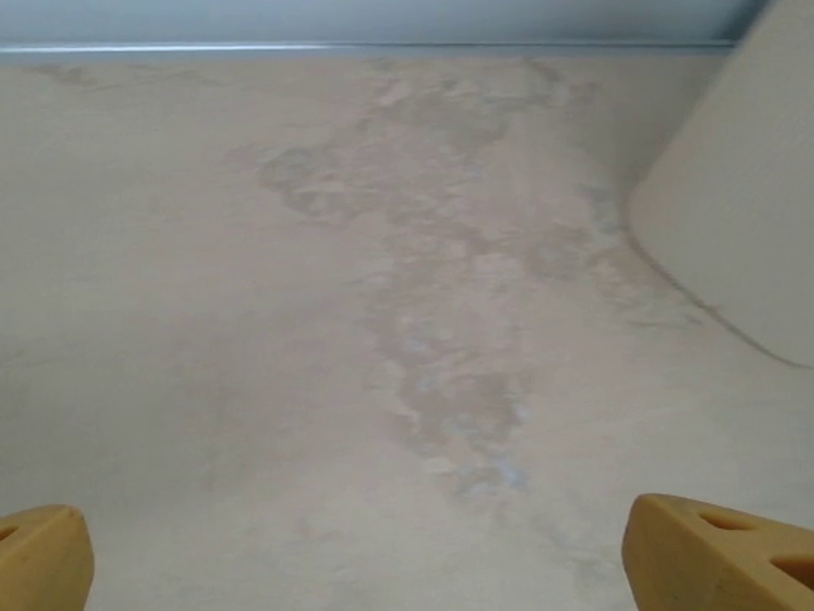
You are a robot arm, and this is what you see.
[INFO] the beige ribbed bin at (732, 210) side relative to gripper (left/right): right
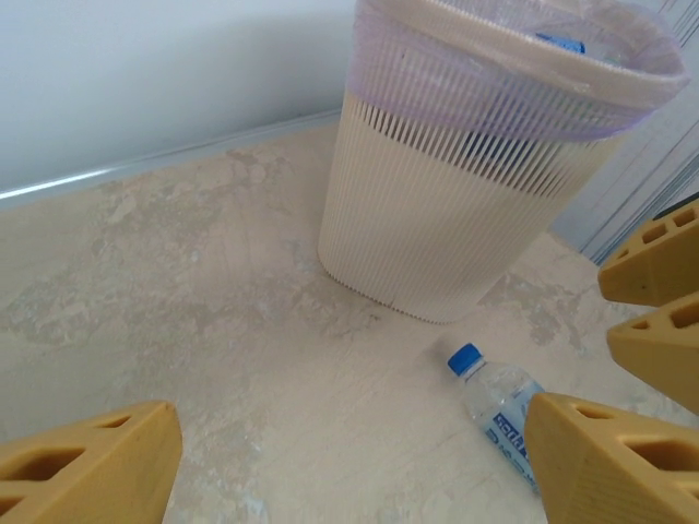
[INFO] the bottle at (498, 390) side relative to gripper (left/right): right
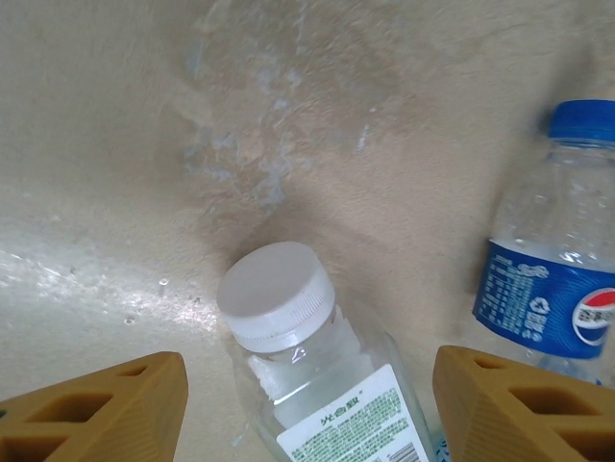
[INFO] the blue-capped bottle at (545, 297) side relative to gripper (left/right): right
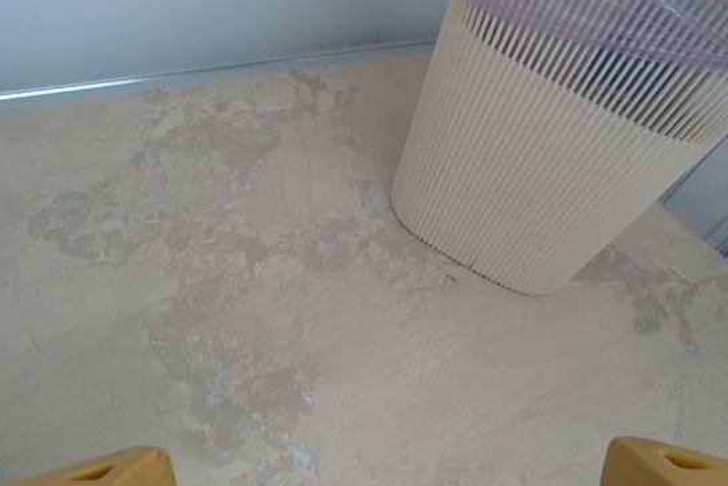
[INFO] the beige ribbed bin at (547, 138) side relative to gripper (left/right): right
